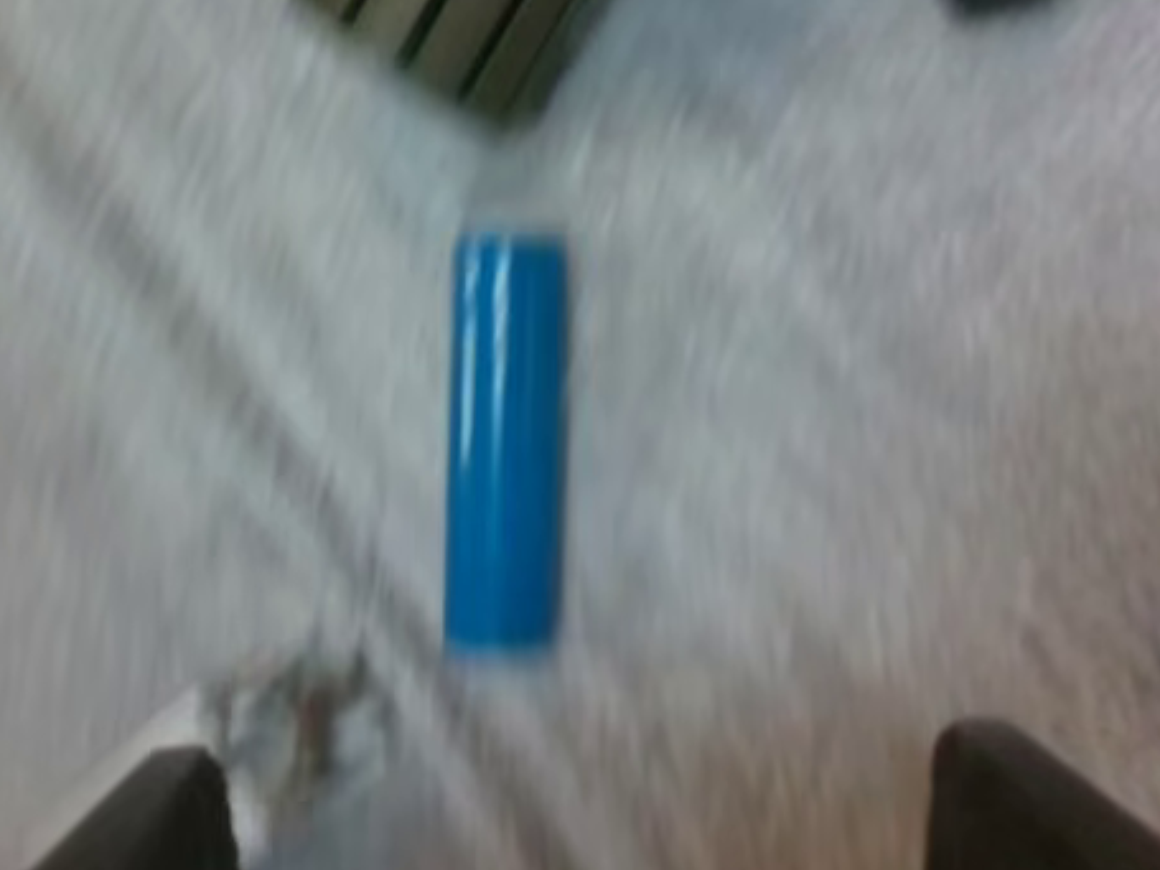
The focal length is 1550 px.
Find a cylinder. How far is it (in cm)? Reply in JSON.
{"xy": [507, 428], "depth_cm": 24.3}
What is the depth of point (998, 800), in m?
0.089
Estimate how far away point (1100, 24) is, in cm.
21.8
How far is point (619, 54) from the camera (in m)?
0.247
